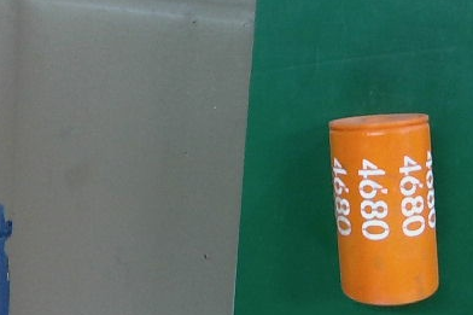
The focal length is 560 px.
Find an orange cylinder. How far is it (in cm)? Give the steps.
Pixel: (381, 152)
Opposite edges: (335, 213), (434, 207)
Span in pixels = √((434 − 335)² + (213 − 207)²) = 99 px
True span ≈ 4.6 cm
Depth = focal length × true span / span in pixels = 560 × 4.6 / 99 = 26.0 cm
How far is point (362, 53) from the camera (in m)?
0.267
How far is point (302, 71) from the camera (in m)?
0.269
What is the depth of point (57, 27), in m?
0.340
